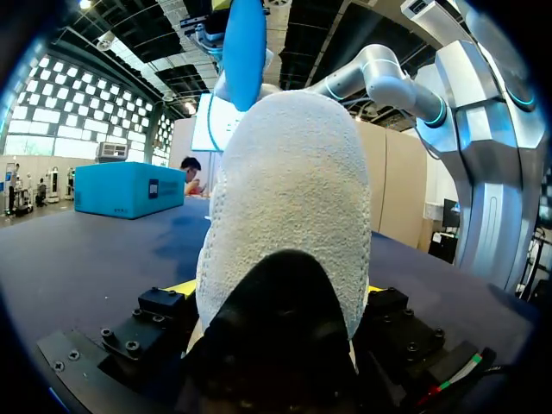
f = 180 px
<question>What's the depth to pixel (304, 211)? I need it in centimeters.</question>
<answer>6.0</answer>
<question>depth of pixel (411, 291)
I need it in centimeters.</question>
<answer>14.3</answer>
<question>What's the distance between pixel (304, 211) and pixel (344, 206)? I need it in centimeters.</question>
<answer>1.5</answer>
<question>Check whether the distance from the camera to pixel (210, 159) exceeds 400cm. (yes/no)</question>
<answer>No.</answer>
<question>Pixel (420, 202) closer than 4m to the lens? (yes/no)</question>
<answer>Yes.</answer>
